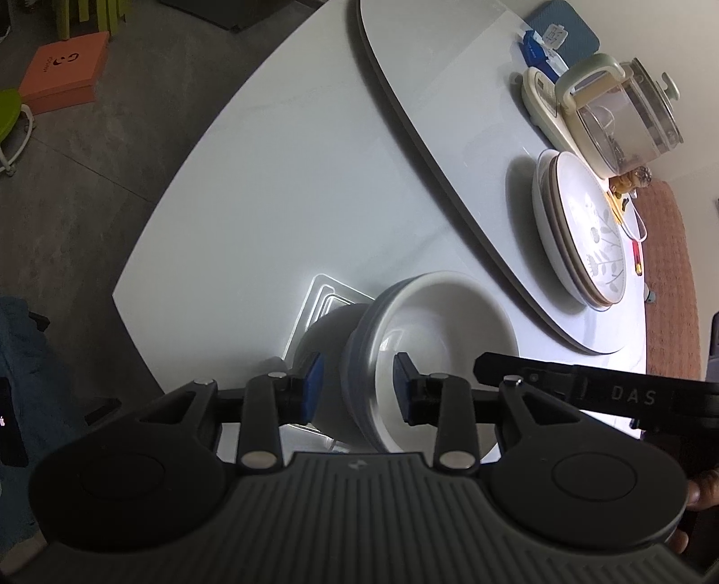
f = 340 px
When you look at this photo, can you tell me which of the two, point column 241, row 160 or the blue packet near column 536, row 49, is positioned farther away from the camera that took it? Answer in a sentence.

The blue packet near column 536, row 49 lies farther out.

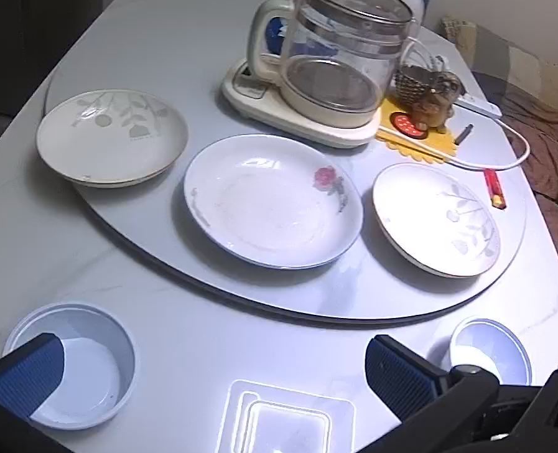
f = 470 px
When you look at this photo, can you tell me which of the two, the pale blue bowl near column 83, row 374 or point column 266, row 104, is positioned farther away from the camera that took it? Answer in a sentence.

Point column 266, row 104 lies farther out.

